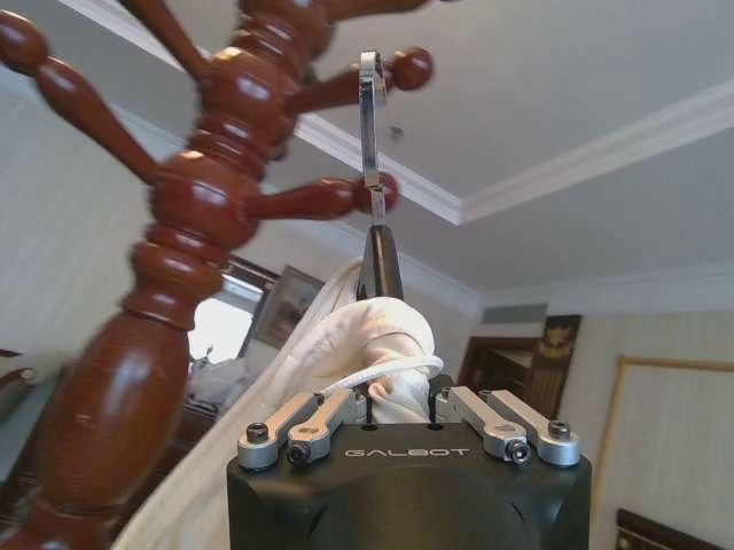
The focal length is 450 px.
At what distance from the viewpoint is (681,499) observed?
2.06 m

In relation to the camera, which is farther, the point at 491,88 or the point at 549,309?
the point at 549,309

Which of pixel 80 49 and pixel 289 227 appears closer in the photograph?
pixel 80 49

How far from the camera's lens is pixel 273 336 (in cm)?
333.2

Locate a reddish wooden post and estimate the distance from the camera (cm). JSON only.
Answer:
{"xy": [189, 230], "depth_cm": 32.3}

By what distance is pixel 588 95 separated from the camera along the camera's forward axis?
173.7 cm

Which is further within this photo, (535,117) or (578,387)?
(578,387)

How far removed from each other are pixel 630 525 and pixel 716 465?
18.69 inches

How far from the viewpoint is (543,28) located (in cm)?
152.3

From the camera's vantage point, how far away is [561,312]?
319.0cm

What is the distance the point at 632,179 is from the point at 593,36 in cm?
69.0

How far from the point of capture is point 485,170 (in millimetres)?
2463

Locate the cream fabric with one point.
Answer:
(384, 331)

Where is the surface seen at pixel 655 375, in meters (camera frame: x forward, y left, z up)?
(2.407, -1.533, -0.505)

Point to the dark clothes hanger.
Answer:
[380, 266]

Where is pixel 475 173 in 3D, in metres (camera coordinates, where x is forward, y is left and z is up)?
(2.523, -0.591, 0.602)

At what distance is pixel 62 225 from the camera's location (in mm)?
2862

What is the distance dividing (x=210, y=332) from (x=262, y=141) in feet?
9.87

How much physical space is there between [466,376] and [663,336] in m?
1.68

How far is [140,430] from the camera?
0.976 feet
